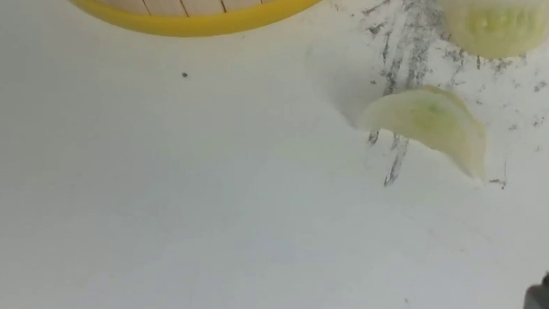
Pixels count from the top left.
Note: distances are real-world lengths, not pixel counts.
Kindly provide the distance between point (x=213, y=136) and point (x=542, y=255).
162 millimetres
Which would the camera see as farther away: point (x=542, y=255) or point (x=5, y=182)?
point (x=5, y=182)
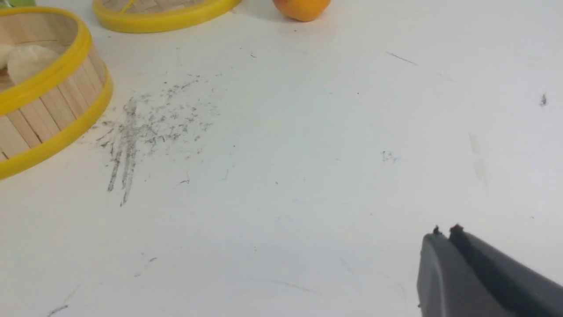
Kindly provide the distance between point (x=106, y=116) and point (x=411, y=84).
304 millimetres
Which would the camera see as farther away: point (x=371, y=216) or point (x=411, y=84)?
point (x=411, y=84)
